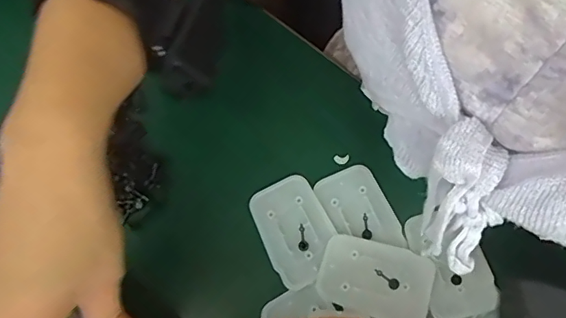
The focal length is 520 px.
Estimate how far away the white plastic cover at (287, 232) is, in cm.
34.1
